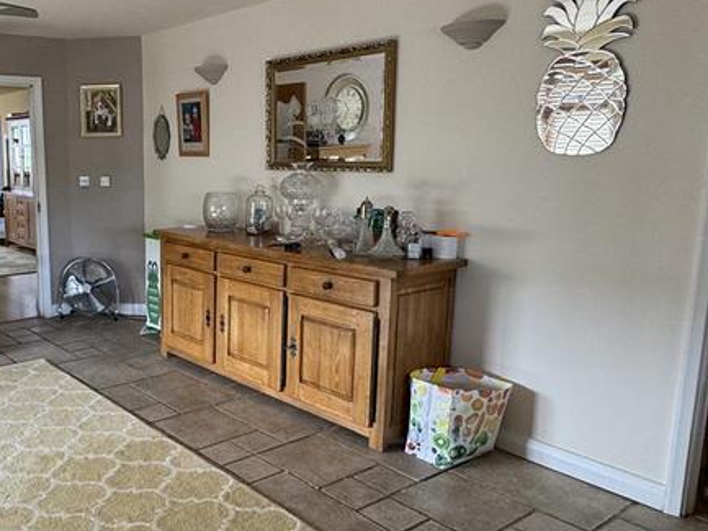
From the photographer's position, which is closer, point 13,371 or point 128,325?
point 13,371

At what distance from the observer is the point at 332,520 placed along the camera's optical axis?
272 cm

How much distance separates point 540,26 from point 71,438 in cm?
289

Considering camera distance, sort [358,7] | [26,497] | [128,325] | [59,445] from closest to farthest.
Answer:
1. [26,497]
2. [59,445]
3. [358,7]
4. [128,325]

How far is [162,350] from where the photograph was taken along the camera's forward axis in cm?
447

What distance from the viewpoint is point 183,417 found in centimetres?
352

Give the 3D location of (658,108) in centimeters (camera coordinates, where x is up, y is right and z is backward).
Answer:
(61, 110, -305)

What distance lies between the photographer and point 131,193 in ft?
18.0

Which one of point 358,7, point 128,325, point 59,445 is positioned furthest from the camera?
point 128,325

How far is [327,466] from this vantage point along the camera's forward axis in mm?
3178

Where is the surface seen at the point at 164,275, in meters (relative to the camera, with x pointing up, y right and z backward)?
(-0.07, -1.31, -4.35)

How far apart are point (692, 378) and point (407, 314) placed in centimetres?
109

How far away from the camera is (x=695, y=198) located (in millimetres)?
3009

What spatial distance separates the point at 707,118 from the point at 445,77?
111 centimetres

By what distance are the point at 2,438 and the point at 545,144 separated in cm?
291

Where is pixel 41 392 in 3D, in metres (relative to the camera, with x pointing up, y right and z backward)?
(-0.77, -1.86, -3.62)

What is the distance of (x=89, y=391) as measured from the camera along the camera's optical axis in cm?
372

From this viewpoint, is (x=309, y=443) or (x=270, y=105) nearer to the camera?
(x=309, y=443)

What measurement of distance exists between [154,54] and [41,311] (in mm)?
2381

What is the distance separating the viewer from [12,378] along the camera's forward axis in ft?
12.5

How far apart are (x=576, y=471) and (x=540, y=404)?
32cm

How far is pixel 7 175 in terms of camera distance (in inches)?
346

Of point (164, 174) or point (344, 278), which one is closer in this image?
point (344, 278)
